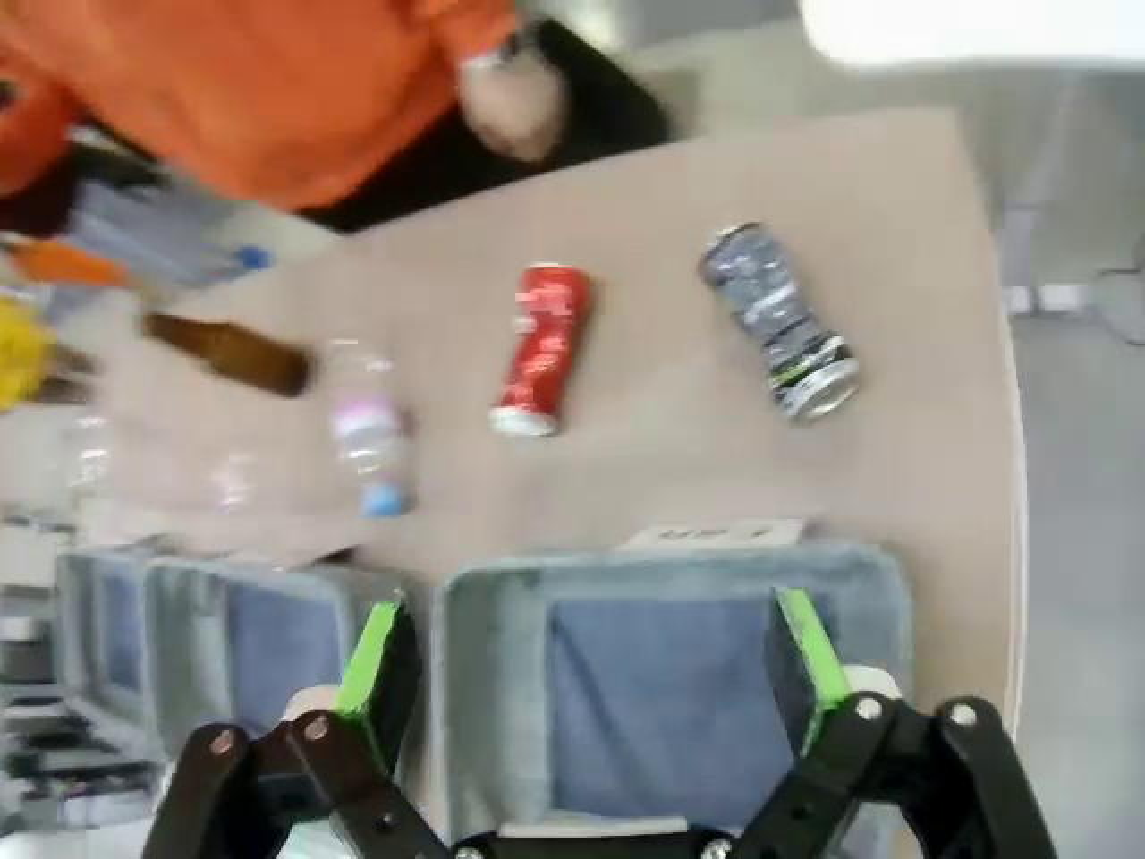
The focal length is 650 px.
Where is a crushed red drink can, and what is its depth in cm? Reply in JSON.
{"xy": [555, 296], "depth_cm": 47.1}
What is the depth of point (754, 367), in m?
0.438
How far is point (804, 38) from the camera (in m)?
1.317
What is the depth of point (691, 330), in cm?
46.4
